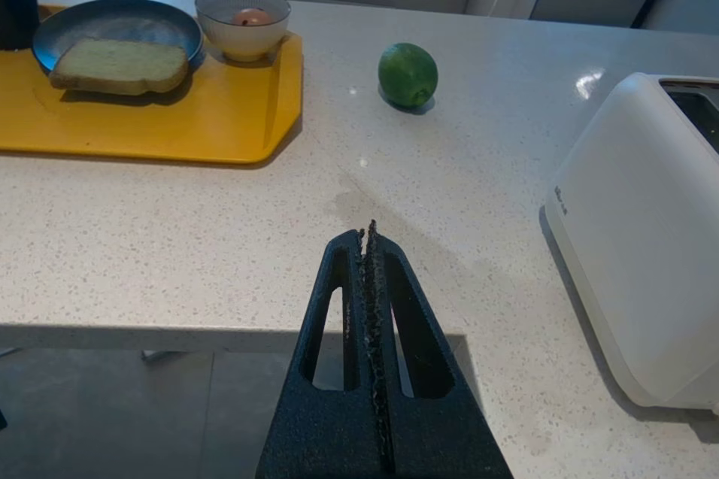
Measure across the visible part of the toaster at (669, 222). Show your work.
True size: about 24.2 cm
Opposite edges: (669, 76), (669, 407)
Size in pixels = 407 - 76 = 331 px
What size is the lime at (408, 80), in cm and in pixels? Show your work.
True size: about 7.3 cm
Opposite edges: (408, 43), (408, 108)
Size in pixels = 108 - 43 = 65 px
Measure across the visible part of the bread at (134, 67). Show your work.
True size: about 13.9 cm
Opposite edges: (56, 63), (187, 71)
Size in pixels = sqrt((187 - 56)^2 + (71 - 63)^2) = 131 px
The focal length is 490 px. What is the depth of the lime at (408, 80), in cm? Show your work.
Distance = focal length * true size / size in pixels = 490 * 7.3 / 65 = 55.0 cm
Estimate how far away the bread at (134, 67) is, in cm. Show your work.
Distance = focal length * true size / size in pixels = 490 * 13.9 / 131 = 52.0 cm
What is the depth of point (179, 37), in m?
0.613
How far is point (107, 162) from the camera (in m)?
0.485
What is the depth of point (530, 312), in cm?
41.7
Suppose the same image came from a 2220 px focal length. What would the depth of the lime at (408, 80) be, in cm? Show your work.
Distance = focal length * true size / size in pixels = 2220 * 7.3 / 65 = 249.3 cm
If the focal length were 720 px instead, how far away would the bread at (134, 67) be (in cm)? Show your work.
Distance = focal length * true size / size in pixels = 720 * 13.9 / 131 = 76.4 cm
